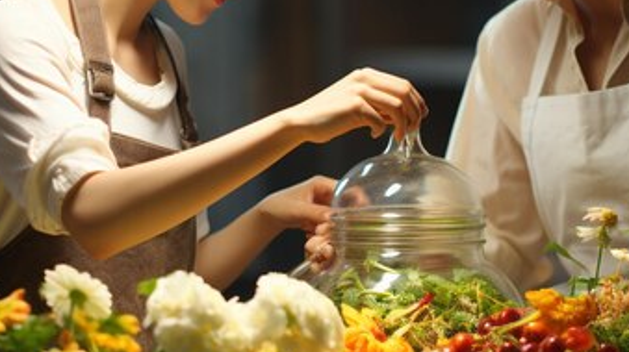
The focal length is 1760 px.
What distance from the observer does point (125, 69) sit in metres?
2.51

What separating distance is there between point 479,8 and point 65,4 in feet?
10.9

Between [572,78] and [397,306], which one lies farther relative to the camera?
[572,78]

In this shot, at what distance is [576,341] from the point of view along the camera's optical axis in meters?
1.90

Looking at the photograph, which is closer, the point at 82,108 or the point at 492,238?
the point at 82,108

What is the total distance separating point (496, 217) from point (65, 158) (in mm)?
1112

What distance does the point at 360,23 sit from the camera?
558 cm

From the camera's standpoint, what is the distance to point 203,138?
524 centimetres

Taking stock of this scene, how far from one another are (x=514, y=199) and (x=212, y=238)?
24.6 inches

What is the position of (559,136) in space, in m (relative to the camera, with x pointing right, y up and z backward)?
(0.41, 0.07, -2.92)

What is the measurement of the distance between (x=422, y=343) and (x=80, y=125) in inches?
20.2

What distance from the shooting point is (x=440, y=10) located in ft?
18.5

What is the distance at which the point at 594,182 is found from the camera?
2891mm

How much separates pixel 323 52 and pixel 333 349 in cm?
384

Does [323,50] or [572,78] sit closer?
[572,78]

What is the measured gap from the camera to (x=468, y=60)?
551cm

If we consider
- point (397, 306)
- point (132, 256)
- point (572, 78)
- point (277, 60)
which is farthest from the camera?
point (277, 60)

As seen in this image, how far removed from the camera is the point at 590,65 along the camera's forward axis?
297 centimetres

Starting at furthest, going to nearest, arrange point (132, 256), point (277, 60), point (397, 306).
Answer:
point (277, 60), point (132, 256), point (397, 306)

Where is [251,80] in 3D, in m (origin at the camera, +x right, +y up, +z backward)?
(-0.19, 0.29, -5.34)

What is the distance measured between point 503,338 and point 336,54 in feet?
11.7

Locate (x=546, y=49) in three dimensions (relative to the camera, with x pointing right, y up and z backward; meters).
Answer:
(0.39, 0.22, -2.98)

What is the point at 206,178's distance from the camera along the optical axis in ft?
6.93
